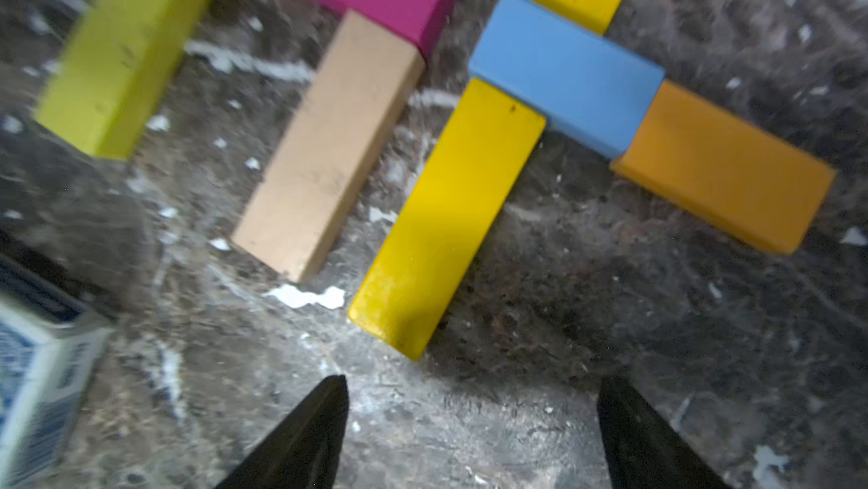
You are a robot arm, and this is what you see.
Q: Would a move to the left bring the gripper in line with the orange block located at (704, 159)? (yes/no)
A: no
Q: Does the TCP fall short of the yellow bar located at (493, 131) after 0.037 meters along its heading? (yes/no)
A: yes
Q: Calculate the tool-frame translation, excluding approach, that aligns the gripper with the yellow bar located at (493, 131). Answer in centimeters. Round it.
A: 1 centimeter right, then 6 centimeters up
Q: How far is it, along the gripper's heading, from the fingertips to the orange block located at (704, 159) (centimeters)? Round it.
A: around 4 centimeters
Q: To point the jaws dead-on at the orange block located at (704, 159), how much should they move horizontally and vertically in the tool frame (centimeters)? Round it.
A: 8 centimeters right, then 5 centimeters up
